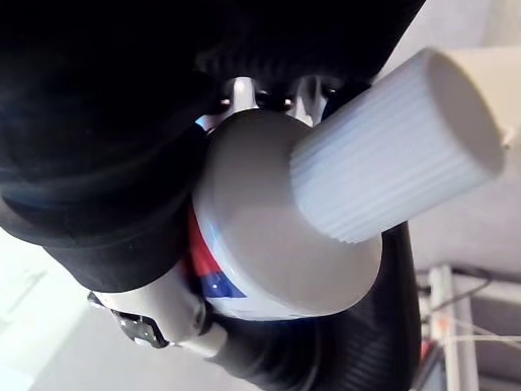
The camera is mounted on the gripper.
How wide is the ribbed white cap from the gripper's point of view?
[A] 14 millimetres
[B] 37 millimetres
[C] 23 millimetres
Answer: [B]
